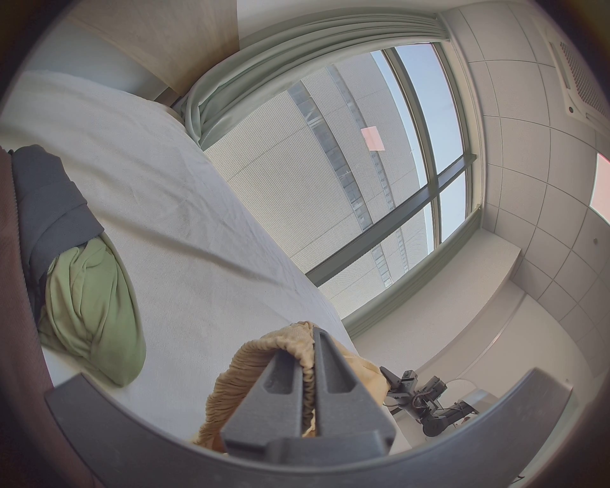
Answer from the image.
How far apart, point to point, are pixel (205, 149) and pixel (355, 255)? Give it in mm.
approximately 1350 millimetres
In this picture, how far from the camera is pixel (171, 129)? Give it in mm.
approximately 460 millimetres
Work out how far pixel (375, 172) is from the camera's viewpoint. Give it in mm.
approximately 1224 millimetres
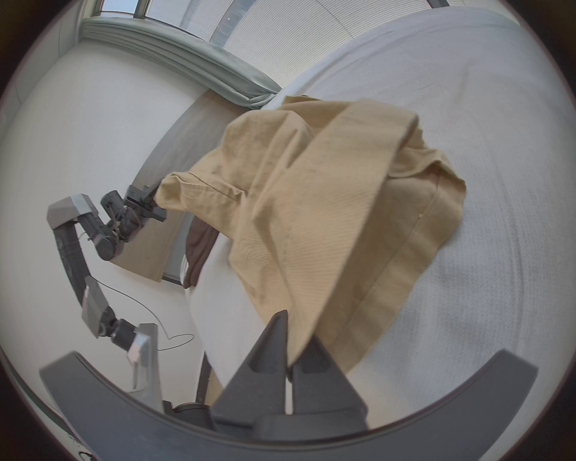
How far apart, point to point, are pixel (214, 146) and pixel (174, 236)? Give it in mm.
approximately 676 millimetres
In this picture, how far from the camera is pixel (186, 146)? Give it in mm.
approximately 849 millimetres
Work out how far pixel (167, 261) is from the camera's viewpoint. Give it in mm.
approximately 761 millimetres
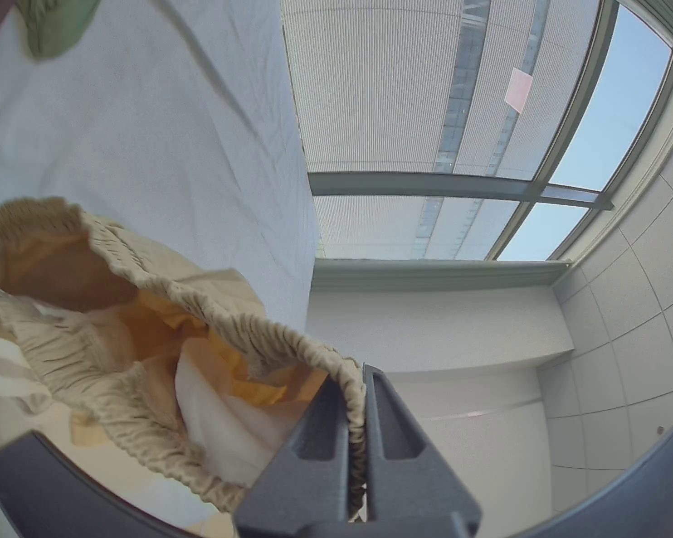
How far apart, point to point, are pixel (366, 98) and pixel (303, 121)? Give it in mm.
approximately 366 millimetres
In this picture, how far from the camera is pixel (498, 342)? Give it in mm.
approximately 1912 millimetres
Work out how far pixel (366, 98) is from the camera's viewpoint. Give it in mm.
approximately 1013 millimetres
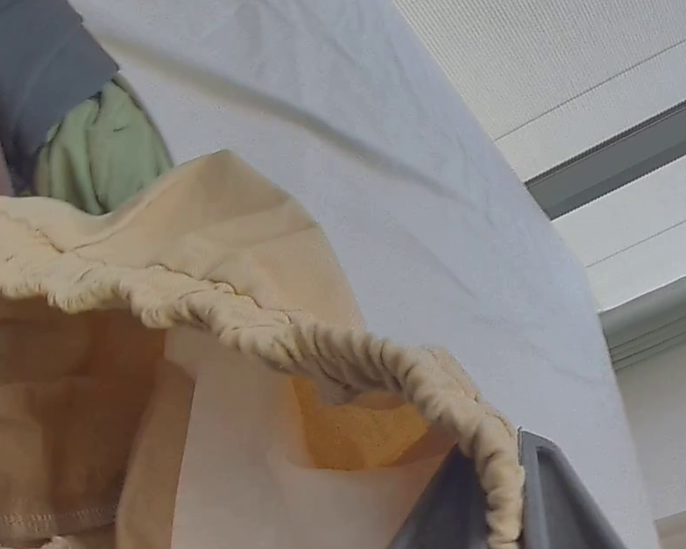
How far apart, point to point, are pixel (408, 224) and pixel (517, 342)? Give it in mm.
approximately 308 millimetres
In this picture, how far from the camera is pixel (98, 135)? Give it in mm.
approximately 244 millimetres
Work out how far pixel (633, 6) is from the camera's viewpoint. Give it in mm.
approximately 934 millimetres
